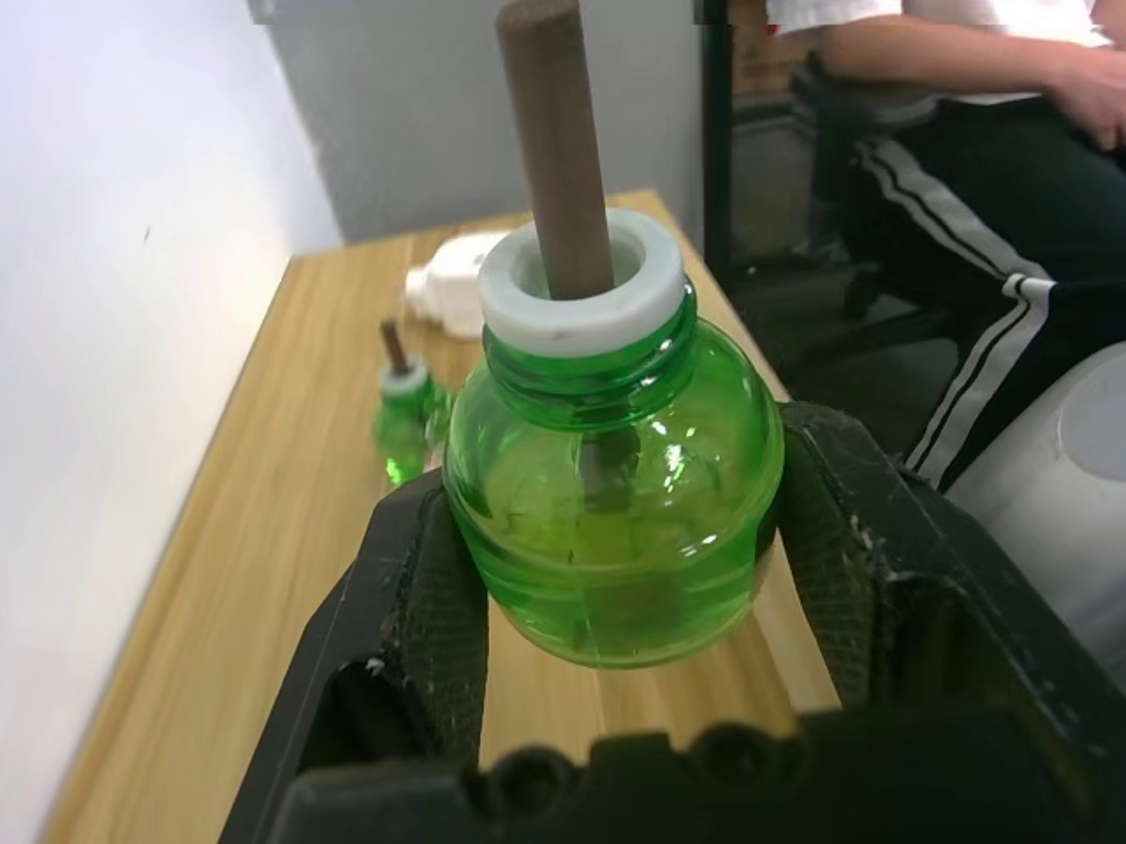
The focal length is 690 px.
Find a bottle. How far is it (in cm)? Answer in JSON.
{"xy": [611, 470], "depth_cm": 7.6}
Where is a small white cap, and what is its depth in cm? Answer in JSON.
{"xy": [541, 326], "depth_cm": 6.8}
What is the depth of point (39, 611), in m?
0.248
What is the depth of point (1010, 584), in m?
0.064
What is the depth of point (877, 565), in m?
0.064
